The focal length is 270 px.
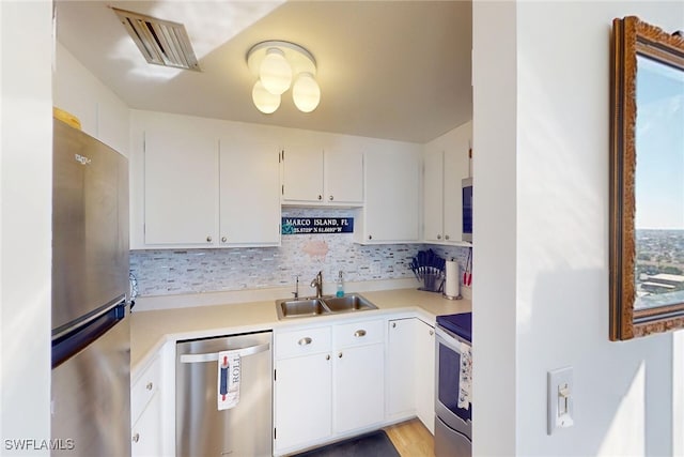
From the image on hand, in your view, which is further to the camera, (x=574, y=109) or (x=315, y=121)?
(x=315, y=121)

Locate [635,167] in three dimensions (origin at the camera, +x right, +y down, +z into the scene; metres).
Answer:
(0.69, -0.14, 0.63)

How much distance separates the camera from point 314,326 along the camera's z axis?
1.83 metres

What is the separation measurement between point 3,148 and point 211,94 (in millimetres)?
1463

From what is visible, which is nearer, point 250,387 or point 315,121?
point 250,387

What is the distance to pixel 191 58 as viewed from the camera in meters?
1.24

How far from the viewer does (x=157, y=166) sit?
183 centimetres

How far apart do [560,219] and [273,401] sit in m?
1.85

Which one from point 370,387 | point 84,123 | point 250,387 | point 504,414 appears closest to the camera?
point 504,414

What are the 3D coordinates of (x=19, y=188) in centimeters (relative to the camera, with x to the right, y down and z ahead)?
(-47, -6, 39)

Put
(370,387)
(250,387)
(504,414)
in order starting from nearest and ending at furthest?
(504,414), (250,387), (370,387)

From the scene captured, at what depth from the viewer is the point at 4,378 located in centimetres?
36

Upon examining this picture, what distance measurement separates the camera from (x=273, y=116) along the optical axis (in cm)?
193

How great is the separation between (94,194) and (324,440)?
198 centimetres

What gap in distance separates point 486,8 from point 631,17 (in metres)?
0.33

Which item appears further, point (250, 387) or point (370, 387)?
point (370, 387)

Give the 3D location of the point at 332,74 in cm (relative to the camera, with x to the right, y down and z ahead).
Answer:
(-5, -81, 140)

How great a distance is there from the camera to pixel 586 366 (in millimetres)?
605

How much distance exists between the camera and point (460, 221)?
2.03 metres

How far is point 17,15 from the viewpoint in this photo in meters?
0.38

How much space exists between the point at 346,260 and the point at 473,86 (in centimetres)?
201

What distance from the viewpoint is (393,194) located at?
244 cm

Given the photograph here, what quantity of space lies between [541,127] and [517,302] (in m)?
0.36
